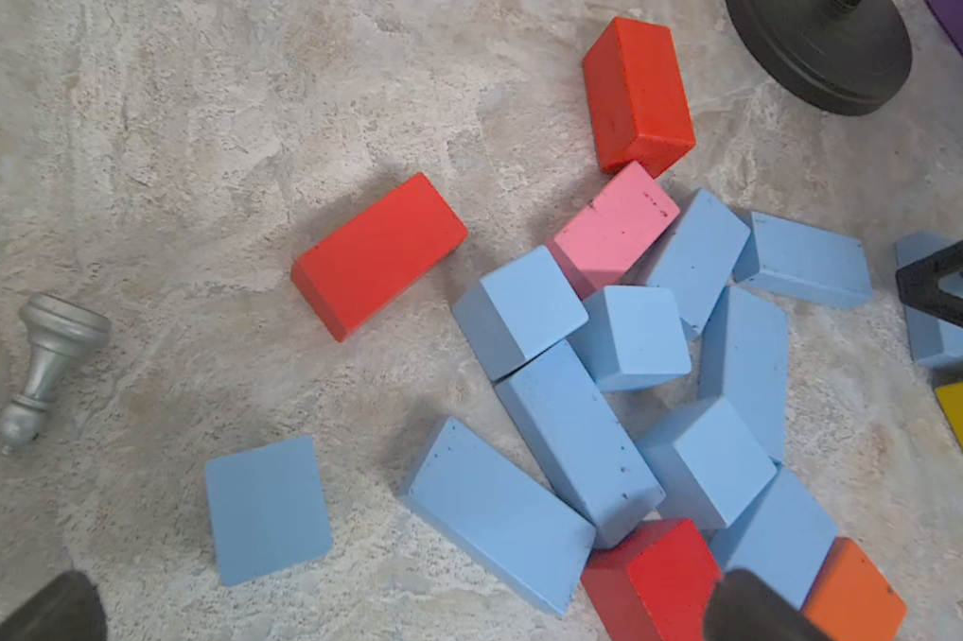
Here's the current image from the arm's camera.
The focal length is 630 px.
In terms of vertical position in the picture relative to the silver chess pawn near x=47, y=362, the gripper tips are further down.
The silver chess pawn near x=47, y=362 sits 5.2 inches from the gripper's fingertips.
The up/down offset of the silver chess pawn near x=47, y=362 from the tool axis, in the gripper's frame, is 0.9 inches down.
